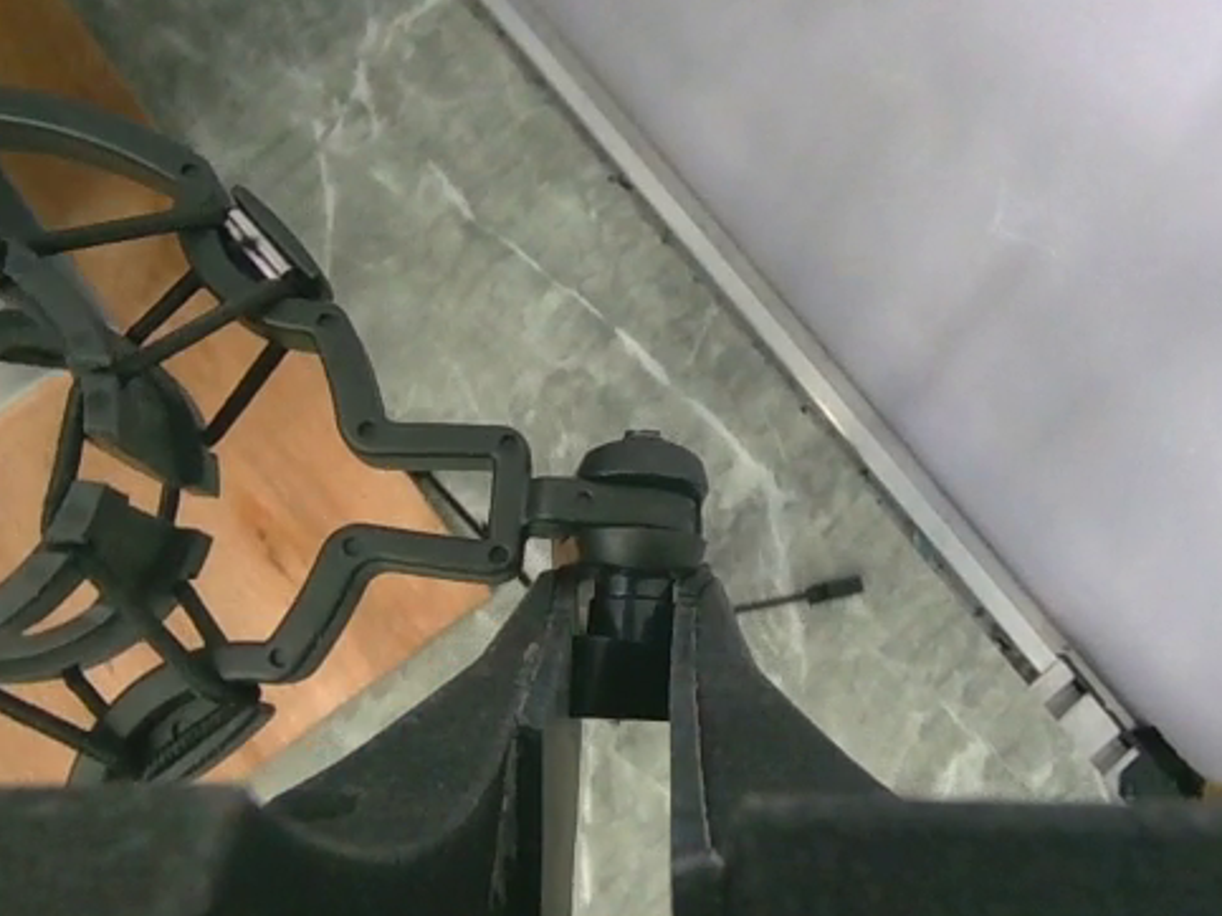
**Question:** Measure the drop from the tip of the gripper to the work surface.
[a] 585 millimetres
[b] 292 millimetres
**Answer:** b

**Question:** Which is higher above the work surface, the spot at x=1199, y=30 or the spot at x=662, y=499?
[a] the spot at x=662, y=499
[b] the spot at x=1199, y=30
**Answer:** a

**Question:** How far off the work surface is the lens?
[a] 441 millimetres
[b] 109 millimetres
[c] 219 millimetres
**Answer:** a

